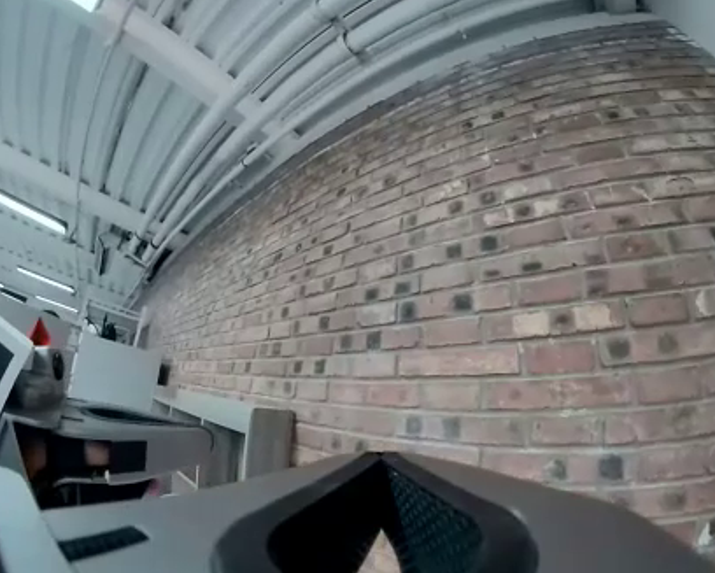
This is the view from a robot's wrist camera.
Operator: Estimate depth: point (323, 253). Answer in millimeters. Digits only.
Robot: 821
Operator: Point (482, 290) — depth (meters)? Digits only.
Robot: 0.468
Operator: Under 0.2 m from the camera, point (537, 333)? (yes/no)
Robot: no
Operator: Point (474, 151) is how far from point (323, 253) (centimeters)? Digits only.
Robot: 50.9
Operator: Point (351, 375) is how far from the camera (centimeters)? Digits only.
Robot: 57.4
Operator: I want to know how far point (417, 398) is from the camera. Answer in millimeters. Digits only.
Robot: 459
